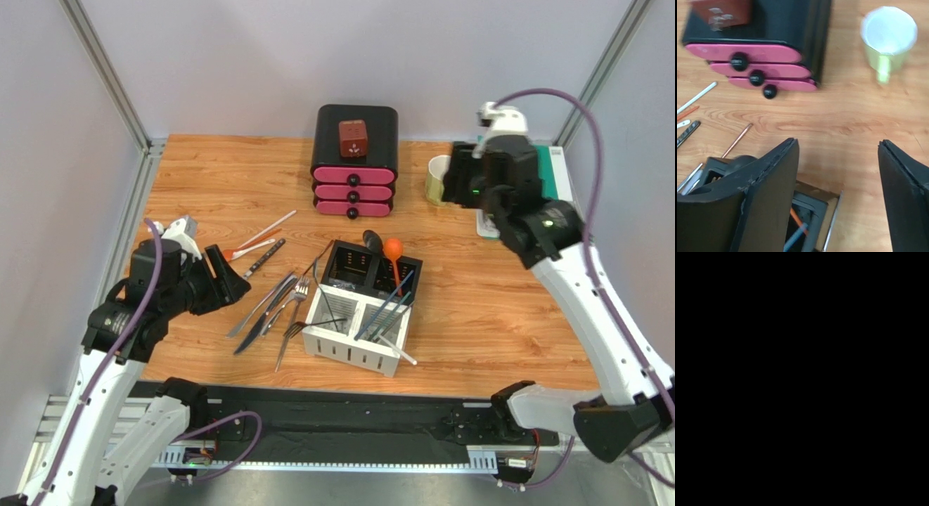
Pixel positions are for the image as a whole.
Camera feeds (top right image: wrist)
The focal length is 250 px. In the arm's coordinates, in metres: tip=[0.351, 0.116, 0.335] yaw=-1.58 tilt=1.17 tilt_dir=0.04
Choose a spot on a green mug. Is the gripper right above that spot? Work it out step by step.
Green mug: pixel (888, 35)
Spot straight below the gripper: (859, 171)
Error right in the picture ≈ 0.055 m
Error up in the picture ≈ 0.200 m
Picture right, in the arm's axes = (cos(yaw), sin(yaw)) = (cos(-1.58), sin(-1.58)) = (-0.009, -1.000)
Picture up, in the arm's axes = (-sin(yaw), cos(yaw)) = (1.000, -0.009)
Move = error right * picture right + error up * picture up = 0.055 * (-0.009, -1.000) + 0.200 * (1.000, -0.009) = (0.200, -0.057) m
Goal = tip + move = (0.351, 0.116) + (0.200, -0.057) = (0.551, 0.059) m
Length of the move = sqrt(0.200^2 + (-0.057)^2) = 0.208 m
Lined up (within 0.02 m)? 0.208 >= 0.02, so no
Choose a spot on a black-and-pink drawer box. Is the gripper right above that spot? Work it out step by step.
Black-and-pink drawer box: pixel (767, 26)
Spot straight below the gripper: (859, 171)
Error right in the picture ≈ -0.116 m
Error up in the picture ≈ 0.188 m
Picture right, in the arm's axes = (cos(yaw), sin(yaw)) = (cos(-1.58), sin(-1.58)) = (-0.009, -1.000)
Picture up, in the arm's axes = (-sin(yaw), cos(yaw)) = (1.000, -0.009)
Move = error right * picture right + error up * picture up = -0.116 * (-0.009, -1.000) + 0.188 * (1.000, -0.009) = (0.189, 0.114) m
Goal = tip + move = (0.351, 0.116) + (0.189, 0.114) = (0.540, 0.230) m
Length of the move = sqrt(0.189^2 + 0.114^2) = 0.221 m
Lined up (within 0.02 m)? 0.221 >= 0.02, so no
